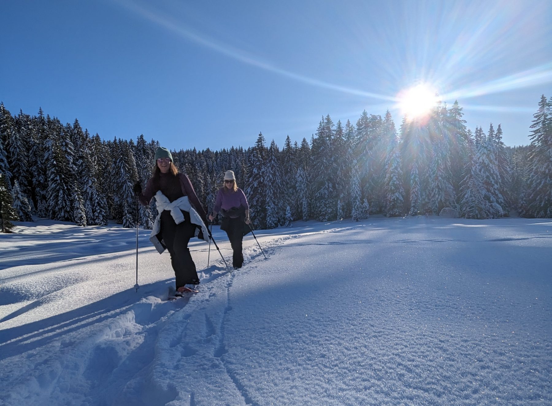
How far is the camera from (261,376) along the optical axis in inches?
52.6

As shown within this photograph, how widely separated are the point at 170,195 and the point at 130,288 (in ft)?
4.55

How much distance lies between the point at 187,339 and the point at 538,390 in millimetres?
1963

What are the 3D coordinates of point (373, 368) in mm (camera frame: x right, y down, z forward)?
(510, 862, 1284)

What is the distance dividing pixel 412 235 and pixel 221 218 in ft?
17.8

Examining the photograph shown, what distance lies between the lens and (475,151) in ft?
84.5

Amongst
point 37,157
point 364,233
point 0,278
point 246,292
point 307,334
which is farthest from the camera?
point 37,157

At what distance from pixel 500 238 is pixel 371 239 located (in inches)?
105

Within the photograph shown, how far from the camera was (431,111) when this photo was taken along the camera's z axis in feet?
89.9

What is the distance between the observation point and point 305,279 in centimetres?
303

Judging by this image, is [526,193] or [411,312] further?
[526,193]

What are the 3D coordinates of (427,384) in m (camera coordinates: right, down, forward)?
(0.69, 0.83, 1.13)

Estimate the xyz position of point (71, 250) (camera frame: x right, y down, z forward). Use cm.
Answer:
(-720, 167, 869)

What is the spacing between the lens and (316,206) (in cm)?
3338

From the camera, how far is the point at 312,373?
51.4 inches

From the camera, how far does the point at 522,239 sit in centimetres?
499

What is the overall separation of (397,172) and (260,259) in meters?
27.6

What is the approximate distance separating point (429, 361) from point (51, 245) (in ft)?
46.0

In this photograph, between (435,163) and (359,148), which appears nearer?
(435,163)

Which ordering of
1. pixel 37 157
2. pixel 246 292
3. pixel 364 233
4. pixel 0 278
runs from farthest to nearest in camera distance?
pixel 37 157 → pixel 364 233 → pixel 0 278 → pixel 246 292

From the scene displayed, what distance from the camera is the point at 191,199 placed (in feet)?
11.8

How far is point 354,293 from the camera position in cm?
234

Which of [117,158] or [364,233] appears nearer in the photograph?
[364,233]
